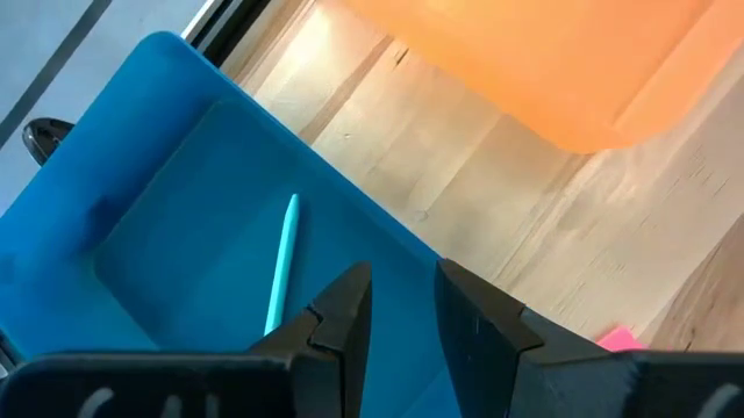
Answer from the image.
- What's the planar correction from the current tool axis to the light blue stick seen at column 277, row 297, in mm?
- You'd move 72 mm to the left and 77 mm down.
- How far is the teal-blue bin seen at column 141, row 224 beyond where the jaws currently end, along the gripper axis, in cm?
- Around 15.4 cm forward.
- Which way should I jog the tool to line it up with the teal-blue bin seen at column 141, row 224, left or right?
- Left for the teal-blue bin seen at column 141, row 224.
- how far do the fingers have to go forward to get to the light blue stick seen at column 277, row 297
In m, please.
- Something like 0.109 m.
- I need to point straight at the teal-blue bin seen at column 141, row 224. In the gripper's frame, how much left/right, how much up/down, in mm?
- The sideways and vertical offset from the gripper's axis to the teal-blue bin seen at column 141, row 224 is 180 mm to the left and 45 mm down.
